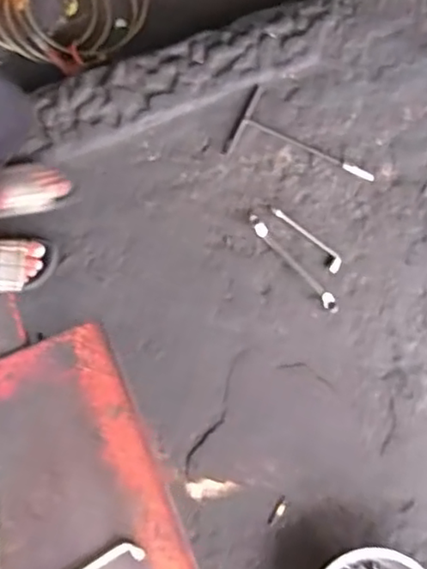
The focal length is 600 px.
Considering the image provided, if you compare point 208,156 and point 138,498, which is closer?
point 138,498

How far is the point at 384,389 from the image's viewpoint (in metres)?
1.28

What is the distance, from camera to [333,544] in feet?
3.99

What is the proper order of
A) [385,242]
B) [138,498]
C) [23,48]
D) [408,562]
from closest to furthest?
[138,498], [408,562], [385,242], [23,48]

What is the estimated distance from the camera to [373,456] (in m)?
1.25

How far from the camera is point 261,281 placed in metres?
1.32

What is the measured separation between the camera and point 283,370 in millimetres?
1286

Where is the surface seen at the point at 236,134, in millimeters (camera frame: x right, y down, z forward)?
(53, -346, 1350)

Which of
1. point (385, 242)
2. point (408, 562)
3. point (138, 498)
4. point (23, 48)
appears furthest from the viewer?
point (23, 48)

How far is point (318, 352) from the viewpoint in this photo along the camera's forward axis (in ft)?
4.23

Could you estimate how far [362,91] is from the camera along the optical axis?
1.36 meters

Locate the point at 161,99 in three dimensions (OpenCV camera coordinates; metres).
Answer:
(-0.117, -0.424, 1.341)

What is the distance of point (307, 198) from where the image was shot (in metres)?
1.33

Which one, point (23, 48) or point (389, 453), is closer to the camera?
point (389, 453)

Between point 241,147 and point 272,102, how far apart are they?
0.422 ft

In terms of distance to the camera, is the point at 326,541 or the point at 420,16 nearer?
the point at 326,541

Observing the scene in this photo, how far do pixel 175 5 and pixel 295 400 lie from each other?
3.716 ft

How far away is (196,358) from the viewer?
4.212 ft

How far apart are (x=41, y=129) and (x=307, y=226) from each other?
2.036 feet

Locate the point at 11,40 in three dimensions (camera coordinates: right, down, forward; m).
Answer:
(-0.509, -0.615, 1.477)

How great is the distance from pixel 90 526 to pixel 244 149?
82.9 cm

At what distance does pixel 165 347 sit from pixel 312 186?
18.80 inches

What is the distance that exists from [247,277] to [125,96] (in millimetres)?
492
